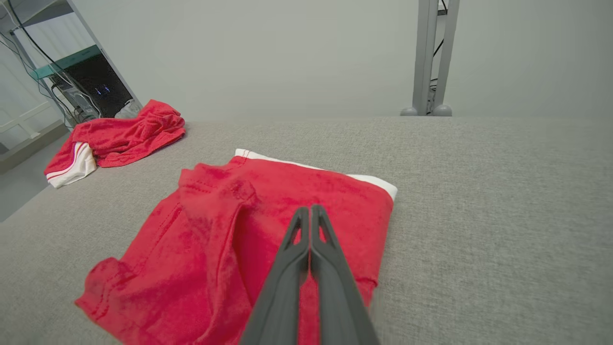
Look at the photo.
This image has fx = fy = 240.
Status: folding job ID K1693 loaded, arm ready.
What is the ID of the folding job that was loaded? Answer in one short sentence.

The folding job ID is K1693.

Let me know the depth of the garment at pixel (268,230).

around 13.4 centimetres

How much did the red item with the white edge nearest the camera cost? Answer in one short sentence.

I can't tell its price from the photo.

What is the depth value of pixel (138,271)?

around 13.1 centimetres

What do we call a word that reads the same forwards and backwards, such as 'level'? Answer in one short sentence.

It is called a palindrome.

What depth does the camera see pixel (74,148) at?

around 38.2 centimetres

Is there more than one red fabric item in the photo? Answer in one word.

Yes

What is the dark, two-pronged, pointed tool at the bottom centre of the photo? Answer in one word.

Gripper

